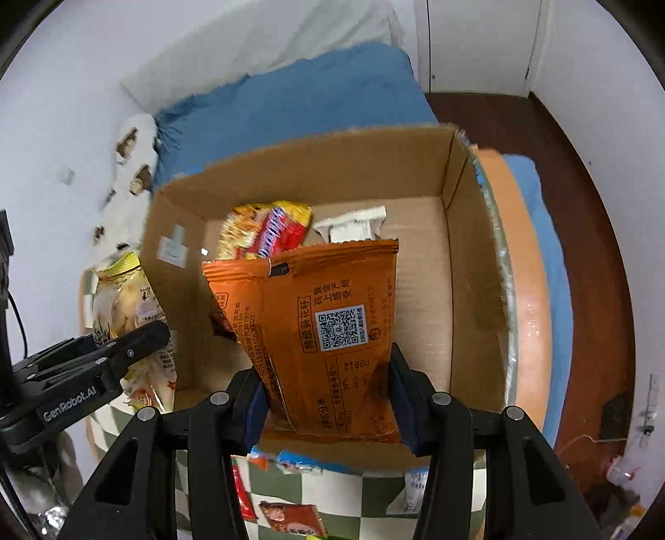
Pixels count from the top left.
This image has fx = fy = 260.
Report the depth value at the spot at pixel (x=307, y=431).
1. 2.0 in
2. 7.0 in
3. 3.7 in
3
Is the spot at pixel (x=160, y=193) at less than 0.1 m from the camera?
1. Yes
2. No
2
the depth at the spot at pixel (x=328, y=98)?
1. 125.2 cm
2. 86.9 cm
2
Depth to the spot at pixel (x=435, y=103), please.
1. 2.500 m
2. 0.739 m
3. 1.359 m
3
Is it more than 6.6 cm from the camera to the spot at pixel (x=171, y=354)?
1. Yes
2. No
1
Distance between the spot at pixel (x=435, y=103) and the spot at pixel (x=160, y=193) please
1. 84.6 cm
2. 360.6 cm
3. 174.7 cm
3
